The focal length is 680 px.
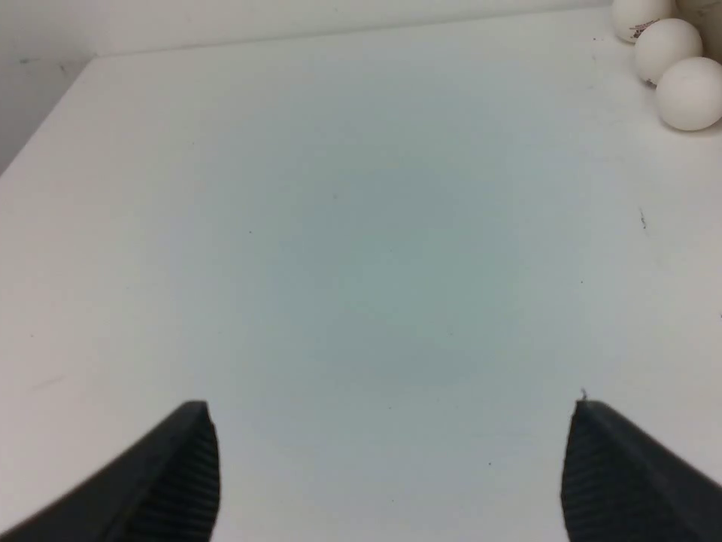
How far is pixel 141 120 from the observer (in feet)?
1.61

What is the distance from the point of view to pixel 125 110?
1.657ft

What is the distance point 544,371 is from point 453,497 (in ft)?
0.23

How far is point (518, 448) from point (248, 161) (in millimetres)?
258

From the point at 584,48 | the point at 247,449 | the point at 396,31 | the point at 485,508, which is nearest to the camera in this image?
the point at 485,508

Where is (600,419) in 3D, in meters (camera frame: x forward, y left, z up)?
(0.106, -0.038, -0.023)

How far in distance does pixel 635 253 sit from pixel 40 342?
0.29 m

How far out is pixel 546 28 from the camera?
512 mm

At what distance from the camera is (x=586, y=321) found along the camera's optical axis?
0.30 metres

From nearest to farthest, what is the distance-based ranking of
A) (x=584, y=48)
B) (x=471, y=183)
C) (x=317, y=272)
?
(x=317, y=272)
(x=471, y=183)
(x=584, y=48)

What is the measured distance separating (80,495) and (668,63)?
16.32 inches

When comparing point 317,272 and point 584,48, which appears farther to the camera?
point 584,48

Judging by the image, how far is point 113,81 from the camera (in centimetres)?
54.4

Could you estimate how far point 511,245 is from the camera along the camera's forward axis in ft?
1.12

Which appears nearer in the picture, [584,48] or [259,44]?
[584,48]

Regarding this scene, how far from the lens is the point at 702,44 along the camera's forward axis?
40.8 centimetres

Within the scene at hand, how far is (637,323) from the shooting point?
0.967ft

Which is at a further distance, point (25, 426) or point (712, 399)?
point (25, 426)

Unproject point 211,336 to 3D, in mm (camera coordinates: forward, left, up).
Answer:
(325, 71, -31)

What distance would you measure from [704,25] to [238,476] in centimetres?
36.1

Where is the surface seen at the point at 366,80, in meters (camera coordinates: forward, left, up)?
(0.491, -0.004, 0.137)

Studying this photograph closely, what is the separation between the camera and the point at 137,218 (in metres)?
0.40

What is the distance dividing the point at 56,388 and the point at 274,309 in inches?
4.08
